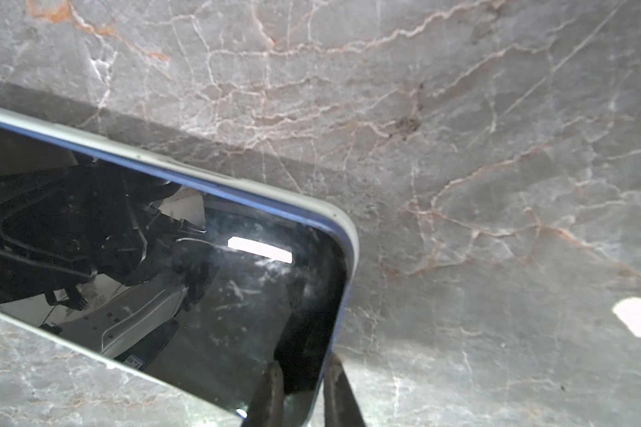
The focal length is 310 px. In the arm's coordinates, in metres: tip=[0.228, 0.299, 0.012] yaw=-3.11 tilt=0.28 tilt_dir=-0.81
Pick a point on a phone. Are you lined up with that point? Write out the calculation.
Phone: pixel (136, 248)
Spot straight below the gripper: (300, 372)
Error right in the picture ≈ -0.055 m
Error up in the picture ≈ 0.034 m
Picture right, in the arm's axes = (cos(yaw), sin(yaw)) = (cos(-3.11), sin(-3.11)) = (-1.000, -0.032)
Picture up, in the arm's axes = (-sin(yaw), cos(yaw)) = (0.032, -1.000)
Move = error right × picture right + error up × picture up = -0.055 × (-1.000, -0.032) + 0.034 × (0.032, -1.000) = (0.056, -0.032) m
Target = tip + move = (0.228, 0.299) + (0.056, -0.032) = (0.284, 0.267) m
Distance to move = √(0.056² + (-0.032)²) = 0.064 m
Lined up (within 0.02 m)? 0.064 ≥ 0.02, so no
